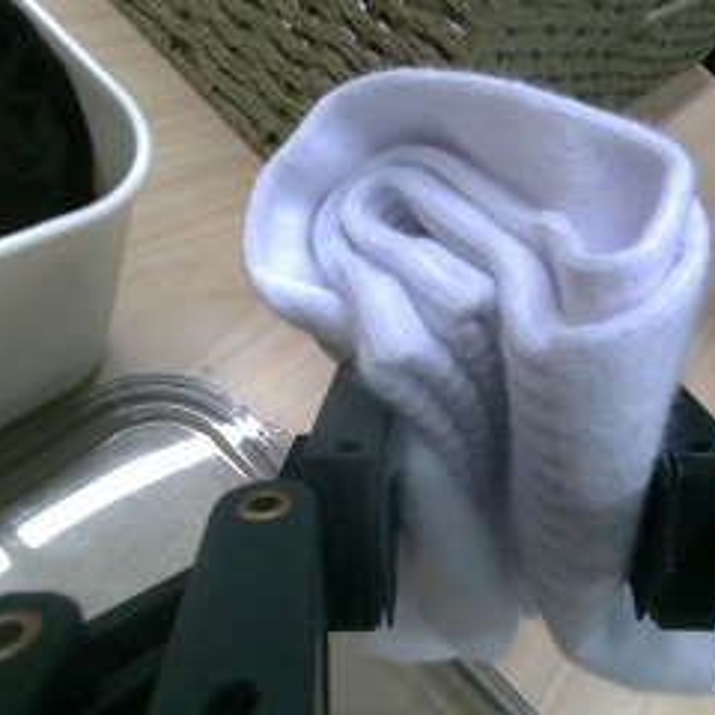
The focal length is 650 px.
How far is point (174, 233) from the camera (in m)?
0.214
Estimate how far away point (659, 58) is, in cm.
36.4
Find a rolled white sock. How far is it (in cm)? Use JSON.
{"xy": [504, 254], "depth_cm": 7.5}
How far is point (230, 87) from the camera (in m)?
0.238
